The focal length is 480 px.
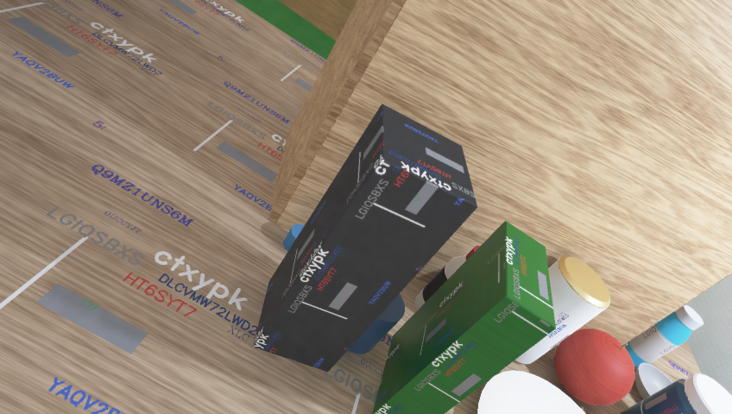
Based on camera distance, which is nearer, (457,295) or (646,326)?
(457,295)

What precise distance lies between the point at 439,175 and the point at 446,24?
0.15 meters

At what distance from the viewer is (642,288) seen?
575mm

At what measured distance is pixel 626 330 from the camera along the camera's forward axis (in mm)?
628

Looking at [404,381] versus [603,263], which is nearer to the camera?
[404,381]

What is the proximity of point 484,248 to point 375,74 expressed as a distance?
6.65 inches

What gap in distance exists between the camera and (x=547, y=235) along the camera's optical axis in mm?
517

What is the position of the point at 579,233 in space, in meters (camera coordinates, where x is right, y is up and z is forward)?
(0.230, -0.028, 0.516)

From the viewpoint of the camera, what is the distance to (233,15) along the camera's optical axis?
0.81m

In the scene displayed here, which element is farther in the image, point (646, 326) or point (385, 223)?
point (646, 326)

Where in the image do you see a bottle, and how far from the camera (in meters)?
(664, 335), 0.638 meters

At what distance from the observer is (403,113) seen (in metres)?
0.42

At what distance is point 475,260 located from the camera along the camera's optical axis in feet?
1.27

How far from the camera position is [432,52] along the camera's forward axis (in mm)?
387

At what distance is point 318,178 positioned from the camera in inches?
18.30

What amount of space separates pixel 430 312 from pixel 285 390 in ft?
0.44

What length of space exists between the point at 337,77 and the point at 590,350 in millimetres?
392

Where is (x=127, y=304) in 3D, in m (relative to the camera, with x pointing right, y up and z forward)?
(-0.179, -0.074, 0.360)

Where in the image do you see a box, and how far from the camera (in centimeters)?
(365, 240), 31.2 centimeters
